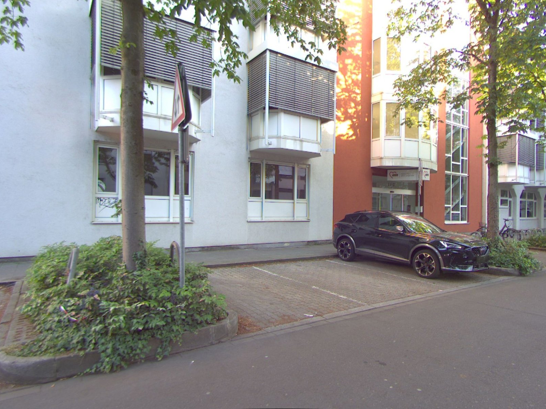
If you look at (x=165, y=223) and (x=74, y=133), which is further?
(x=165, y=223)

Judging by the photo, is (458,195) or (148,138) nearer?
(148,138)

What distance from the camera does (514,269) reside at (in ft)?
27.8

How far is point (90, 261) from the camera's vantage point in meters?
5.13

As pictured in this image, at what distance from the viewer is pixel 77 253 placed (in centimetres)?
468

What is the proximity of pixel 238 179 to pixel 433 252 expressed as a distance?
6.43m

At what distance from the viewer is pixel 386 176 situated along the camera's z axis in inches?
631

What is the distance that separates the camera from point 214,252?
1003cm

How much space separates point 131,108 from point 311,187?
381 inches

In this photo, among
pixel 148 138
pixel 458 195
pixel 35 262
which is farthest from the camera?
pixel 458 195

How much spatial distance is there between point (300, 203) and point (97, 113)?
7523 millimetres

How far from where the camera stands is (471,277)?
7786 mm

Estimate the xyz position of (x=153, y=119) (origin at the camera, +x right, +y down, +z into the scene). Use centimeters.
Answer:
(-308, -211, 876)

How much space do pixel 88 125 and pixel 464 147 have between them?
2043 cm

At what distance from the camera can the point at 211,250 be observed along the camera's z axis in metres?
10.3

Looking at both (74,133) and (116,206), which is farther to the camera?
(74,133)

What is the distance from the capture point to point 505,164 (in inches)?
841

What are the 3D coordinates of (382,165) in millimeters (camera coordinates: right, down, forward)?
(5257, -1790, 15948)

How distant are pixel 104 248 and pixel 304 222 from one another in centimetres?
875

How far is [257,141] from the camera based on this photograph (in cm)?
1115

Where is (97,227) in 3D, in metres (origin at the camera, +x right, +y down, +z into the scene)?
(-4.68, 0.60, 9.12)

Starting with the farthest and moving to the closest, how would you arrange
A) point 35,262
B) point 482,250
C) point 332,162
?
point 332,162 → point 482,250 → point 35,262

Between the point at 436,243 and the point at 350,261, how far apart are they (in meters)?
2.56
